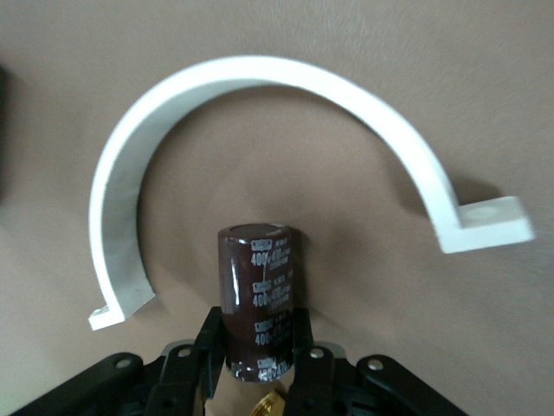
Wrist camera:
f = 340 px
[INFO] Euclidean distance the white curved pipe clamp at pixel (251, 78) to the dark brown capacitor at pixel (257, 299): 82mm.
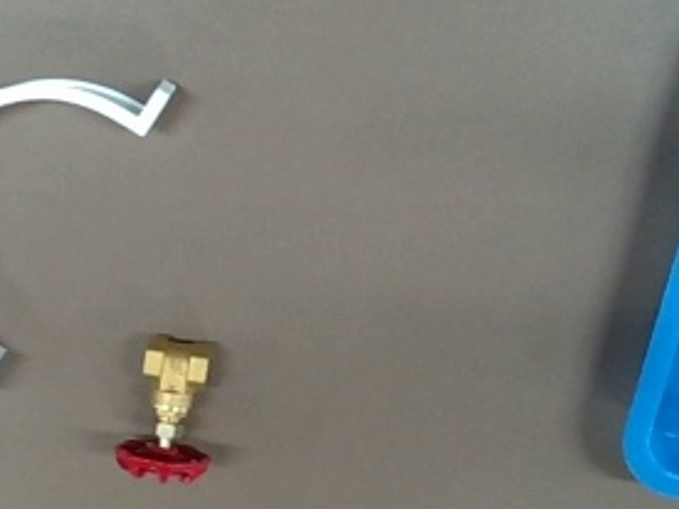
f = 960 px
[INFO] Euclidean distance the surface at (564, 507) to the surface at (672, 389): 92mm.
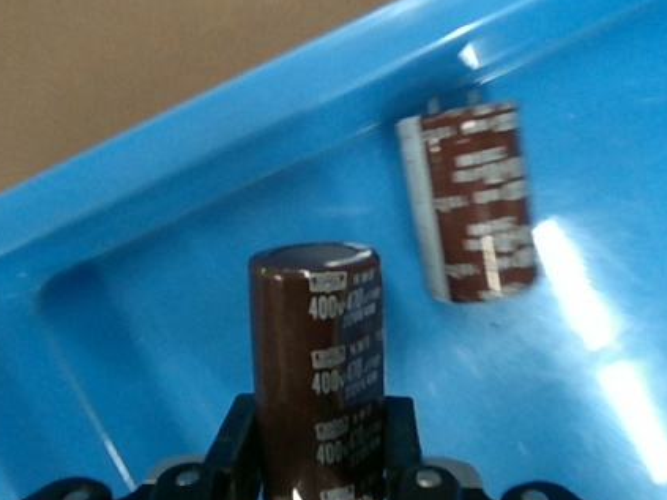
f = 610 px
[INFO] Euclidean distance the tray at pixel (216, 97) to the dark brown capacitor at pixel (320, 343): 60mm.
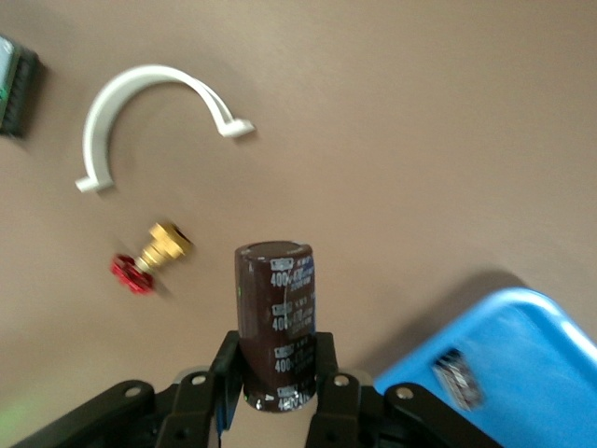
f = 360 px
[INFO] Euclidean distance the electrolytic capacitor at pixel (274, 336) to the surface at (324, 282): 241mm.
